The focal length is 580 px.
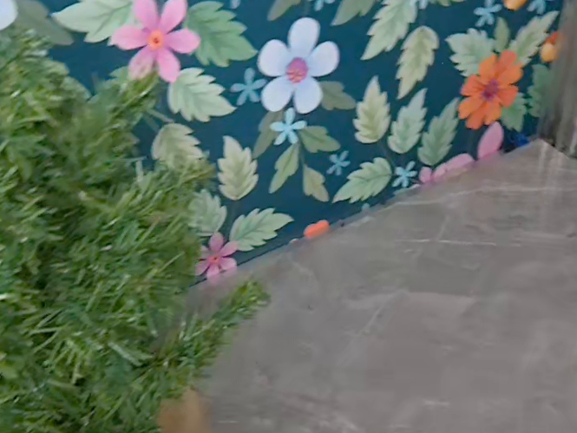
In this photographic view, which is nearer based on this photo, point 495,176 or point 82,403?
point 82,403

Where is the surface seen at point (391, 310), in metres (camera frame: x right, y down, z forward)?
(0.102, 0.093, 0.597)

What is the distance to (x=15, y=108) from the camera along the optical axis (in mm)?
272

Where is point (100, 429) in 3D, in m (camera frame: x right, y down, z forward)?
(-0.116, 0.123, 0.338)

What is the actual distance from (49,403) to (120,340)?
0.073 m

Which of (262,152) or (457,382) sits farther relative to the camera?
(262,152)

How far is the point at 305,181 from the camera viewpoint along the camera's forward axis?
26.39 inches

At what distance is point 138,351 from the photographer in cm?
29.4

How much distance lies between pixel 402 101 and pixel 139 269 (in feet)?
1.485

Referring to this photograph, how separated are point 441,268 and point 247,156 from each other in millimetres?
235

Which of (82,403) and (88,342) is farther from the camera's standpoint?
(82,403)

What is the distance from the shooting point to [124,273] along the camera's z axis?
0.294m

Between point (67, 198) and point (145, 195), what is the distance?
4.4 centimetres

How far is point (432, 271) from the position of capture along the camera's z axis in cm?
63.3

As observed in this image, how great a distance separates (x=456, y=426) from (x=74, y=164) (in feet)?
1.233

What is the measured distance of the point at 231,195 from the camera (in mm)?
632

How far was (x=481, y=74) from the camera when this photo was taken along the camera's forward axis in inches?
28.00

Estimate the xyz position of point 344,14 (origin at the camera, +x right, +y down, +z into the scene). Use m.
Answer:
(0.051, -0.178, 0.590)

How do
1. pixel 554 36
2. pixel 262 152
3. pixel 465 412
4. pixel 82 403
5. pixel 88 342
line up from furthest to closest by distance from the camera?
pixel 554 36 → pixel 262 152 → pixel 465 412 → pixel 82 403 → pixel 88 342

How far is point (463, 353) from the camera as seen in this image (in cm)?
54.8

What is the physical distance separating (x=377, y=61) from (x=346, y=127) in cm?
7.1

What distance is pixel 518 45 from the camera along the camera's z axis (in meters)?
0.716

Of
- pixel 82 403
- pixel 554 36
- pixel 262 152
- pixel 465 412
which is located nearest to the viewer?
pixel 82 403
